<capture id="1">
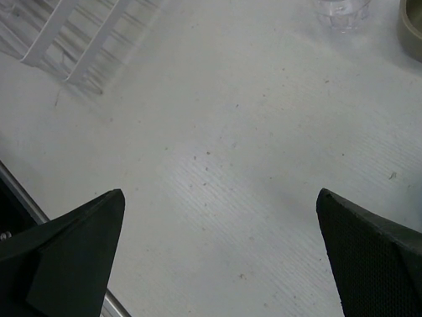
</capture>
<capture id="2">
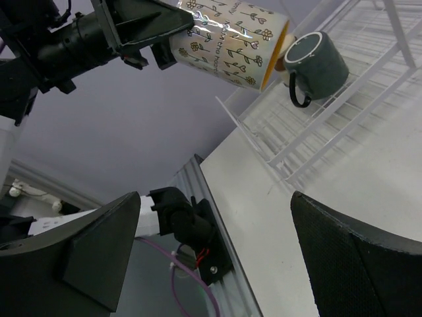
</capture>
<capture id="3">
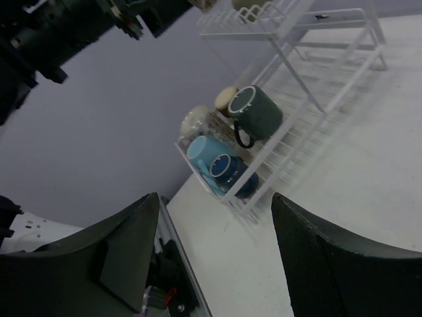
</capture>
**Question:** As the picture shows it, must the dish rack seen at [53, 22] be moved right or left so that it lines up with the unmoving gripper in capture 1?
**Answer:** Right.

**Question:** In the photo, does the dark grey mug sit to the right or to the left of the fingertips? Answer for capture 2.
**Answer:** Right.

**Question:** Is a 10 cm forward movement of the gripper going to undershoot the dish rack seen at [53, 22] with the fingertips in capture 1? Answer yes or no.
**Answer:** Yes.

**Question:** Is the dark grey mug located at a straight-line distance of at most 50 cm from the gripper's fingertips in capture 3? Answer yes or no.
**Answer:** Yes.

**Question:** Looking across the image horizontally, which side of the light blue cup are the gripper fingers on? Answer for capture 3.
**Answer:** Right.

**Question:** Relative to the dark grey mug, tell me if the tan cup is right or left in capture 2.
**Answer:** Left.

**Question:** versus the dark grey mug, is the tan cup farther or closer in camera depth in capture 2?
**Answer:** Closer.

